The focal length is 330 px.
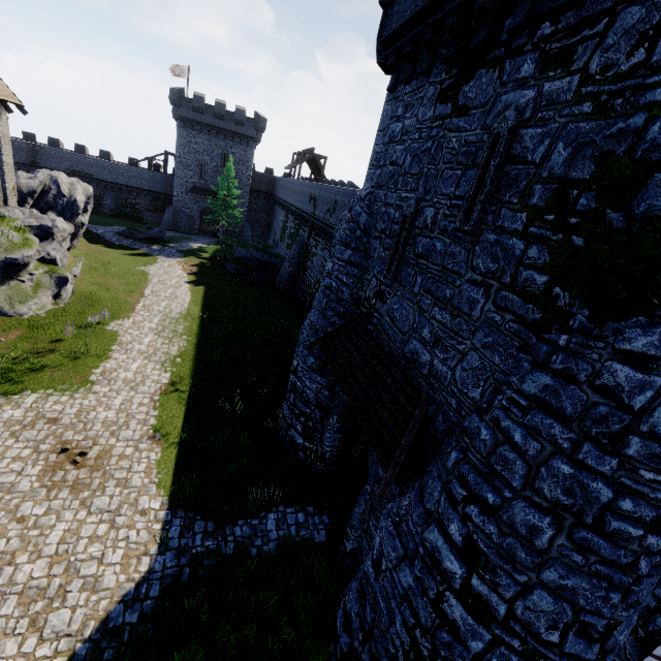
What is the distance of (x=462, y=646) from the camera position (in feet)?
16.2

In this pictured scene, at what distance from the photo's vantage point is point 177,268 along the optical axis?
31266mm

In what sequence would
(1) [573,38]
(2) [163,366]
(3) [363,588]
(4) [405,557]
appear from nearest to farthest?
(1) [573,38] → (4) [405,557] → (3) [363,588] → (2) [163,366]

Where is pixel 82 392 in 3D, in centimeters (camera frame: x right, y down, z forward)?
(-985, 248, 1310)

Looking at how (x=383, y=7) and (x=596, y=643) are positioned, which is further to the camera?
(x=383, y=7)

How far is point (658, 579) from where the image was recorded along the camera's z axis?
14.5 feet

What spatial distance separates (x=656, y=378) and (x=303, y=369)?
1033 cm

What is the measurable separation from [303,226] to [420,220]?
85.4 ft

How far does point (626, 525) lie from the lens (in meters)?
3.88

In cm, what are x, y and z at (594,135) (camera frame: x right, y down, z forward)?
(352, -260, 441)

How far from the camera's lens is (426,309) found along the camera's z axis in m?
7.47

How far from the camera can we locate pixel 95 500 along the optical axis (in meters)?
9.41

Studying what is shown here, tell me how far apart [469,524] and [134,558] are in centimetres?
842

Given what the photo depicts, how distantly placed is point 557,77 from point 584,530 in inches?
251

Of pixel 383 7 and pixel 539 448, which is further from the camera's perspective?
pixel 383 7

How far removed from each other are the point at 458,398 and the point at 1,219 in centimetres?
2394

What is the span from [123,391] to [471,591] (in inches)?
548

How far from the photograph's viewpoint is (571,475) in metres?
4.13

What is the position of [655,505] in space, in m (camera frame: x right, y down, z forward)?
(3.74, 2.01, 3.80)

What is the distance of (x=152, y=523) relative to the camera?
934 cm

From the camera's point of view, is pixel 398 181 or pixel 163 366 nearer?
pixel 398 181

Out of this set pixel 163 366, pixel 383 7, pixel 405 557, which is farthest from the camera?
pixel 163 366

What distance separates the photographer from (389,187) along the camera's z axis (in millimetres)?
9688
